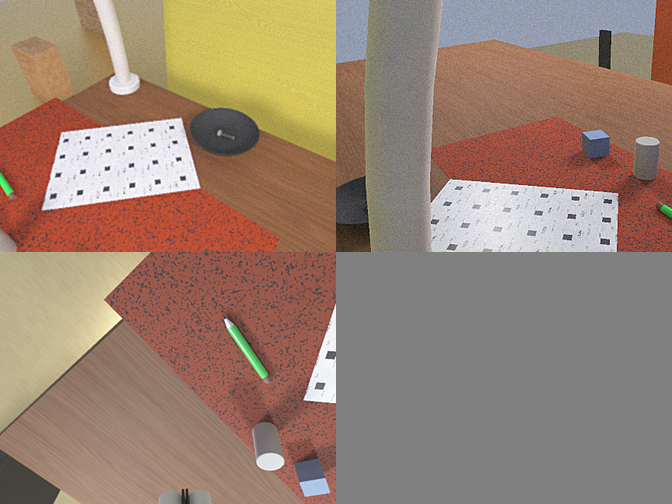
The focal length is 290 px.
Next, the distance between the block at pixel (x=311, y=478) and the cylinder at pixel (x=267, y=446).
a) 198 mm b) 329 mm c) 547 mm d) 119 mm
d
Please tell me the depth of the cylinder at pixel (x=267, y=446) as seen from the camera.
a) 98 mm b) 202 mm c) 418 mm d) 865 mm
c
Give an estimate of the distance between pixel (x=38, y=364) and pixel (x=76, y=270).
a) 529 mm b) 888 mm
a
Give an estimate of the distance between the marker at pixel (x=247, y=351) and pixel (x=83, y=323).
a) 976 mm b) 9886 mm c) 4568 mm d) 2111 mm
a
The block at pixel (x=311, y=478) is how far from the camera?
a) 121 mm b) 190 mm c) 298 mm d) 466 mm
d
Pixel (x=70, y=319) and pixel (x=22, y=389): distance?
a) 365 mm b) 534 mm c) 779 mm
b
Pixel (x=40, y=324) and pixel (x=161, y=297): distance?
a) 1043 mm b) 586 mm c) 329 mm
a
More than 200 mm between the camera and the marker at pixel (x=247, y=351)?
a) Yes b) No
a
